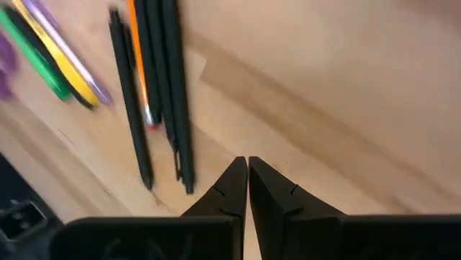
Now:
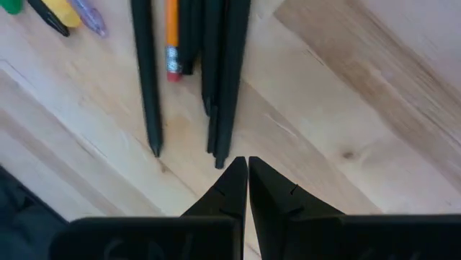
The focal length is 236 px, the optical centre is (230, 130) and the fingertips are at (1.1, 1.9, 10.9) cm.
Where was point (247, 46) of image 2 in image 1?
[190, 100]
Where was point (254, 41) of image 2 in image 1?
[194, 97]
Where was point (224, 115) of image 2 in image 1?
[184, 150]
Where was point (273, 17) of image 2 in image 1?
[201, 81]
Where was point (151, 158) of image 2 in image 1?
[148, 193]
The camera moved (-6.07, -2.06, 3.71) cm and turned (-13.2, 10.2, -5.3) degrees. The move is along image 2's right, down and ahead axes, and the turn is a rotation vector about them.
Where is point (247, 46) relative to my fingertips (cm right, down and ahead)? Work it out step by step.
Match in image 1: (190, 100)
Lens distortion: small
With the camera's turn undone = (190, 100) rotated by (13.2, -10.2, 5.3) degrees = (147, 33)
Disparity in x = 147 - 247 = -100 px
Pixels from centre = 147 - 230 = -83 px
Depth = (focal length · move right - pixels from centre · move ahead) / disparity = (236 · (-6.07) - (-83) · 3.71) / (-100) = (-1432.52 - (-307.93)) / (-100) = -1124.59 / (-100) = 11.2 cm
Right of the camera = (x - centre x) · depth / focal length = (247 - 230) · 11.2 / 236 = 0.8 cm
Down from the camera = (y - centre y) · depth / focal length = (46 - 130) · 11.2 / 236 = -4.0 cm
From the fingertips = (right, down, depth) - fingertips = (0.8, -4.0, 11.2) - (1.1, 1.9, 10.9) = (-0.3, -5.9, 0.3) cm
Between the fingers? no
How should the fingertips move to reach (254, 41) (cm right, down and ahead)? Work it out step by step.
Match in image 1: (194, 97)
Lens distortion: small
With the camera's turn undone = (194, 97) rotated by (13.2, -10.2, 5.3) degrees = (152, 30)
Disparity in x = 152 - 254 = -102 px
Pixels from centre = 152 - 230 = -78 px
Depth = (focal length · move right - pixels from centre · move ahead) / disparity = (236 · (-6.07) - (-78) · 3.71) / (-102) = (-1432.52 - (-289.38)) / (-102) = -1143.14 / (-102) = 11.2 cm
Right of the camera = (x - centre x) · depth / focal length = (254 - 230) · 11.2 / 236 = 1.1 cm
Down from the camera = (y - centre y) · depth / focal length = (41 - 130) · 11.2 / 236 = -4.2 cm
From the fingertips = (right, down, depth) - fingertips = (1.1, -4.2, 11.2) - (1.1, 1.9, 10.9) = (0.0, -6.1, 0.3) cm
Between the fingers? no
